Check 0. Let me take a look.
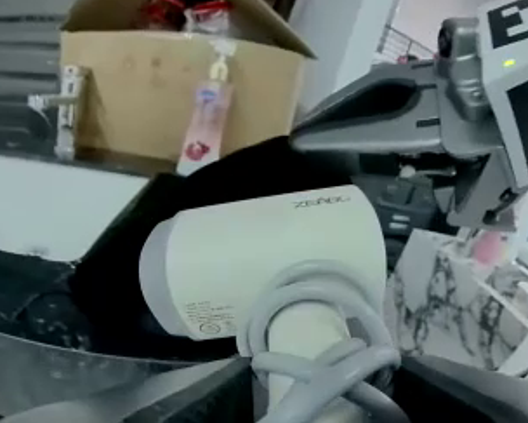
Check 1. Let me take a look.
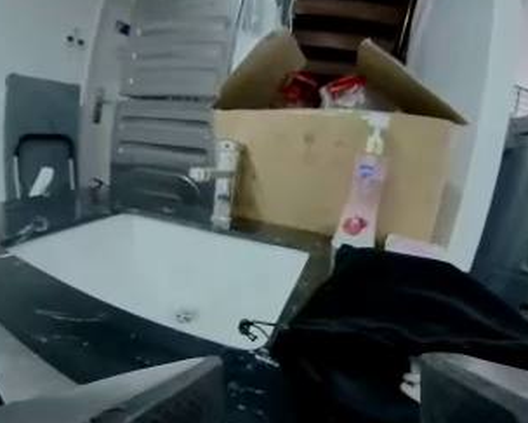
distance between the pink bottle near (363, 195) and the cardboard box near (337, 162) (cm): 10.3
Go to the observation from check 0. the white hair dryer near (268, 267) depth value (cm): 12.2
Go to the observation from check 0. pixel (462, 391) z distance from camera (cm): 5.5
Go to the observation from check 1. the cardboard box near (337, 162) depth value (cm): 52.2
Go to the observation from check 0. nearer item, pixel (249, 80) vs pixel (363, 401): pixel (363, 401)
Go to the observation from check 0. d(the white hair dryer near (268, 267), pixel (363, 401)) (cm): 7.0
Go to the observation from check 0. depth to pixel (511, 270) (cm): 68.2
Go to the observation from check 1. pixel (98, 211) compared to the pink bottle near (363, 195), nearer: pink bottle near (363, 195)
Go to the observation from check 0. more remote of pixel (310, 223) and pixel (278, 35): pixel (278, 35)
